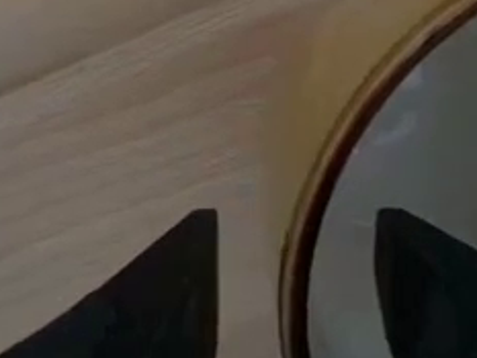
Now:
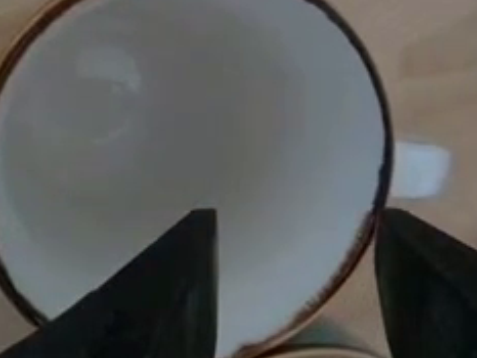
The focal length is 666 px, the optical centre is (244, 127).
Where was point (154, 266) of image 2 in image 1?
on the gripper
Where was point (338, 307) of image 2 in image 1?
out of view
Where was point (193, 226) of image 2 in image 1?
on the gripper
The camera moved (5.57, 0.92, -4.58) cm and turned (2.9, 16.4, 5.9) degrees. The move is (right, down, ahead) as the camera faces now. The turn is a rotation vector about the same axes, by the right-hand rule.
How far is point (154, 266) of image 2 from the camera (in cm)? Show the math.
In image 1: it moves with the camera, so can't triangulate
Depth by eye ≈ 8.2 cm
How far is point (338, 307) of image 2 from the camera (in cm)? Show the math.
In image 1: out of view, so can't triangulate
Depth by eye ≈ 31.4 cm
